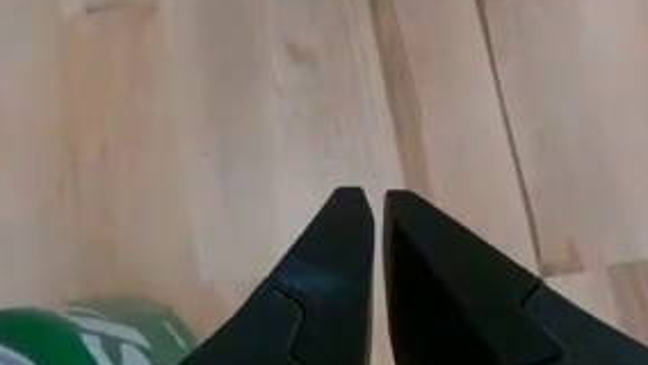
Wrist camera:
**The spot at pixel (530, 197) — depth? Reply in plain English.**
0.293 m.

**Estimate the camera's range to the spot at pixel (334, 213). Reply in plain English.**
Around 0.096 m.

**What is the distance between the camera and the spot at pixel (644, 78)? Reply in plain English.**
It's about 0.294 m away.

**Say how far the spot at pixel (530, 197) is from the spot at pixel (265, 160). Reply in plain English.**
0.106 m

